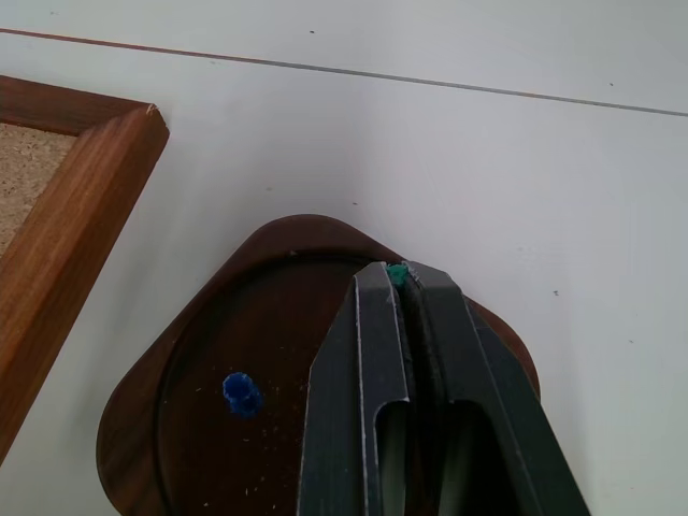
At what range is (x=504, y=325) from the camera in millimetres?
117

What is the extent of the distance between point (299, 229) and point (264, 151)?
0.040 m

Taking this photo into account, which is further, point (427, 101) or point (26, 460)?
point (427, 101)

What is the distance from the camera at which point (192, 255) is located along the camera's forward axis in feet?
0.428

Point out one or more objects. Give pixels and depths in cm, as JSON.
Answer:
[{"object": "dark brown tray", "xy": [203, 355], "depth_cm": 11.0}, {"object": "green pushpin", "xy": [397, 274], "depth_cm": 9.0}, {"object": "blue pushpin", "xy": [243, 395], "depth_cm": 9.3}]

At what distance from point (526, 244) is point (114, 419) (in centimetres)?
12.8

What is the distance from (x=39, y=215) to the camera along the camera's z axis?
0.125m

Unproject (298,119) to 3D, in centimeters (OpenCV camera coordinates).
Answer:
(-1.5, -5.1, 15.7)

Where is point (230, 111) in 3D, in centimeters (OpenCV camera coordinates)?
(-4.0, -5.4, 15.6)

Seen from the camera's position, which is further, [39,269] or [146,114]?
[146,114]

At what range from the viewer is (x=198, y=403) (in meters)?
0.105

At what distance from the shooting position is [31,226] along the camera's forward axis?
0.405 ft

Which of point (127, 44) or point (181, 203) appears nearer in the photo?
point (181, 203)

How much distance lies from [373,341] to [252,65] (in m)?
0.141

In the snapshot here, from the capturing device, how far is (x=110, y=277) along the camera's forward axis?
126 millimetres

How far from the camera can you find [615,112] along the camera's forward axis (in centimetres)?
16.3

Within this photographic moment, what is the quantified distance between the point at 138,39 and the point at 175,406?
0.489 feet

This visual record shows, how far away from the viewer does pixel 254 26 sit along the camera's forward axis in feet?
0.582
